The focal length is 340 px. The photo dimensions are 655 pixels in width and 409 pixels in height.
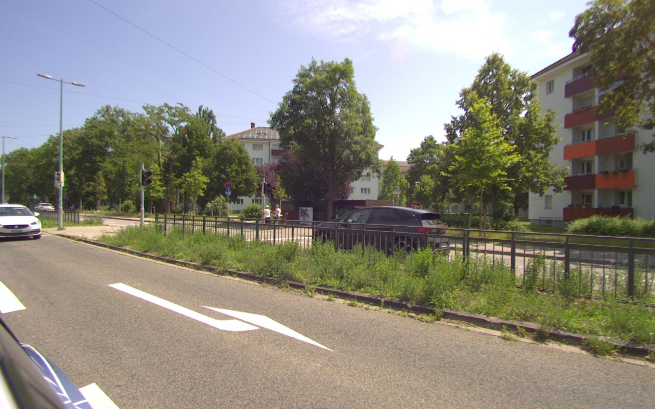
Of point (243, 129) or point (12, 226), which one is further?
point (243, 129)

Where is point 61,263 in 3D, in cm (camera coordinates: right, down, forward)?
(-578, 130, 754)

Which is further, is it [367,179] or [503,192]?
[367,179]

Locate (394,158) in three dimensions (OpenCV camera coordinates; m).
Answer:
(10.74, -6.51, 50.66)

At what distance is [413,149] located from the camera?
77214mm

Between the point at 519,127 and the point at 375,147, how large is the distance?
1190 cm

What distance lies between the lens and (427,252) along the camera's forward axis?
7136 mm

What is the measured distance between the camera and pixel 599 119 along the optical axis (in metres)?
26.9

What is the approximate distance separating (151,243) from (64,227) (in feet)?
36.3

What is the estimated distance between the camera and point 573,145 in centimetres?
2902

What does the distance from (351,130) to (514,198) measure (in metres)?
12.5

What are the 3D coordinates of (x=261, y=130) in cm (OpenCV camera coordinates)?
(-1272, -1470, 7051)

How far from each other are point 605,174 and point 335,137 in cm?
2090

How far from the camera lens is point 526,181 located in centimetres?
1976

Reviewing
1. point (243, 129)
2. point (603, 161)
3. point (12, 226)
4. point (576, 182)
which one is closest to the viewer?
point (12, 226)

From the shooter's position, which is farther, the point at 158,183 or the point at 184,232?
the point at 158,183

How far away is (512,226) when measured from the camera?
533cm

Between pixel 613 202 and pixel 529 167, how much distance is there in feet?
40.8

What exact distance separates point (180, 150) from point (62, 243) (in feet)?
127

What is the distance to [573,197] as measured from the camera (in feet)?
96.9

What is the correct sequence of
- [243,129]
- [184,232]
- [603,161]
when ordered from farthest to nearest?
[243,129], [603,161], [184,232]

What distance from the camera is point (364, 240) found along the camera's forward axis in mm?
8409

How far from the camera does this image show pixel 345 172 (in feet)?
95.5
